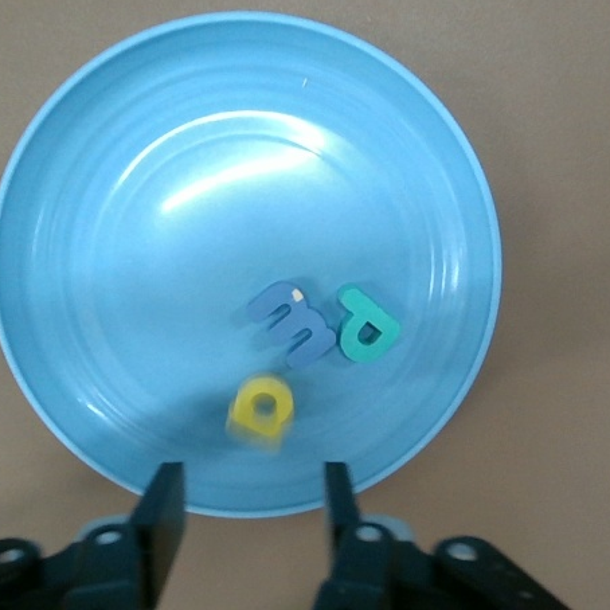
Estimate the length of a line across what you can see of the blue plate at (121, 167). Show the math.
Real size: about 19.4 cm
Edge pixels: (6, 354), (482, 174)
Size in pixels = sqrt((482 - 6)^2 + (354 - 174)^2) = 509 px
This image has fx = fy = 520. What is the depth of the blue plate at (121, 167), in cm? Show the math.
Depth = focal length * real size / size in pixels = 520 * 19.4 / 509 = 19.8 cm
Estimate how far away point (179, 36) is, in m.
0.191
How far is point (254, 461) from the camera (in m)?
0.229
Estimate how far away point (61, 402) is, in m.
0.210
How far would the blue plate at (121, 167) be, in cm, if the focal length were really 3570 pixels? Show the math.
Depth = focal length * real size / size in pixels = 3570 * 19.4 / 509 = 136.1 cm
